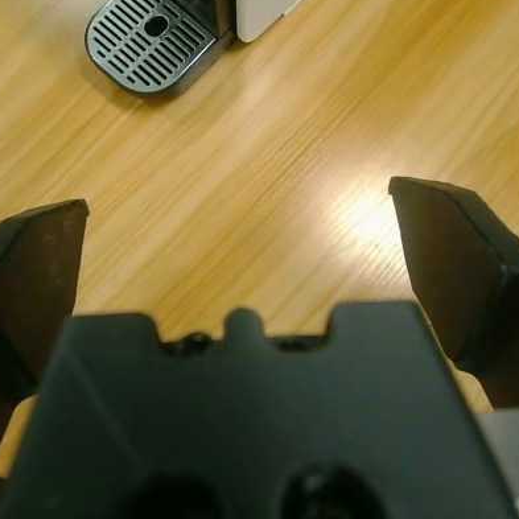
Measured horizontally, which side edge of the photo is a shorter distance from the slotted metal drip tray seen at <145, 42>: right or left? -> left
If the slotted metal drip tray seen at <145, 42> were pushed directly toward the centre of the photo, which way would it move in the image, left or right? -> right
